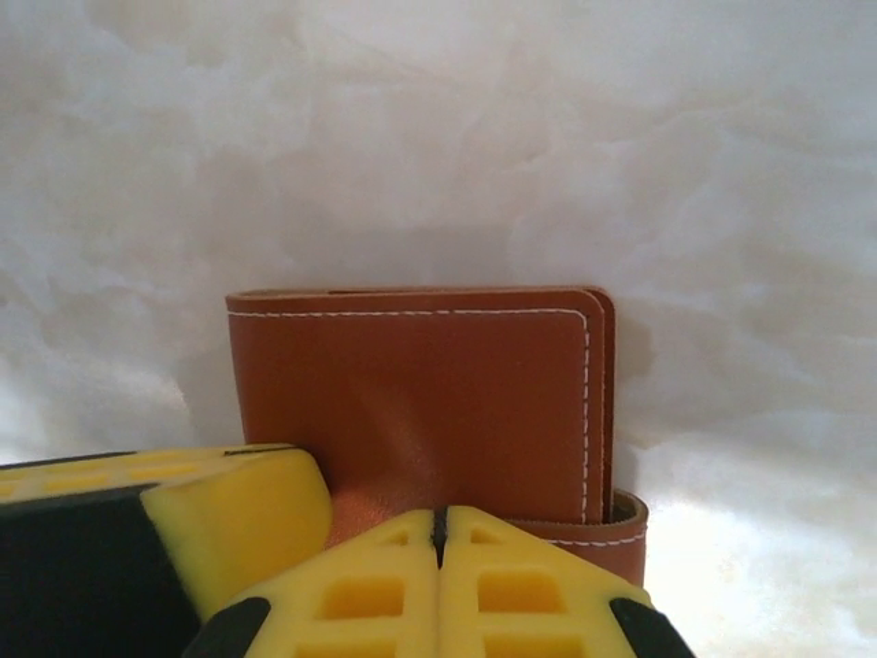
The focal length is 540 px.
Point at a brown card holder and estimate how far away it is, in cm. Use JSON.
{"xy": [428, 396], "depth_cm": 9.8}
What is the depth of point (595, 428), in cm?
9.2
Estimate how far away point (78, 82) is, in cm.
12.2
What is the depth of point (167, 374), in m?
0.133
